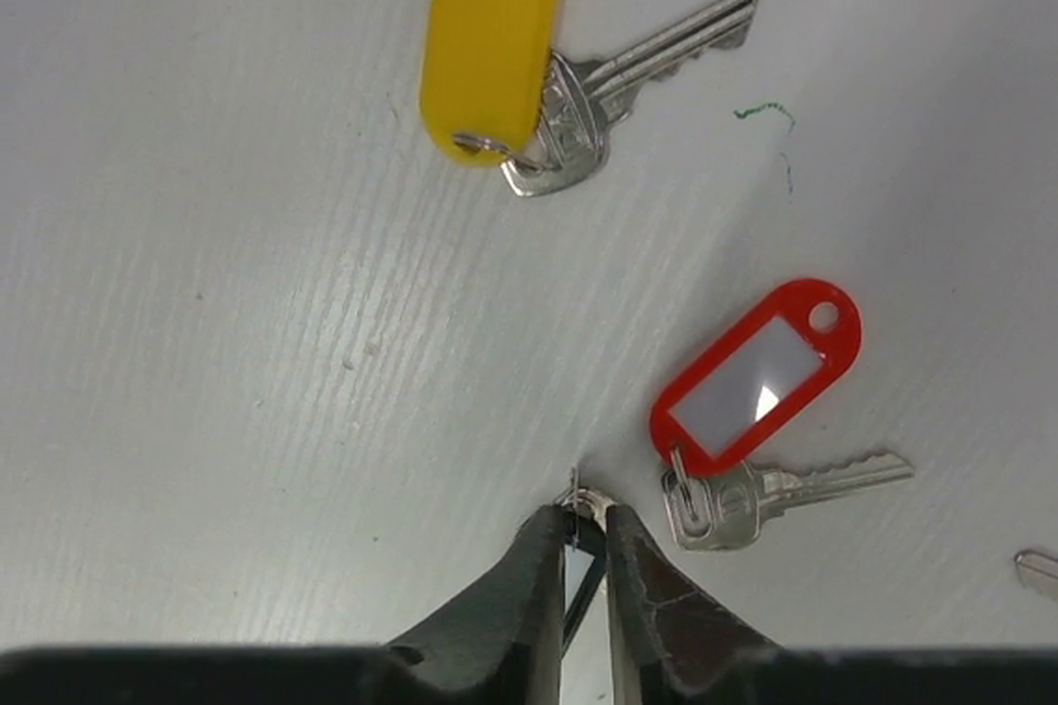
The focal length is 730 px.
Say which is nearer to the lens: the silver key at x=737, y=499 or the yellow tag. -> the yellow tag
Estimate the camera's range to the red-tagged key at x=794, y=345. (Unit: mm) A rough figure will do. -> 144 millimetres
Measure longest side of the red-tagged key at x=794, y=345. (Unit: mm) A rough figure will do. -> 48 millimetres
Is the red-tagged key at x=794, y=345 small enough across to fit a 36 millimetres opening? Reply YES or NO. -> YES
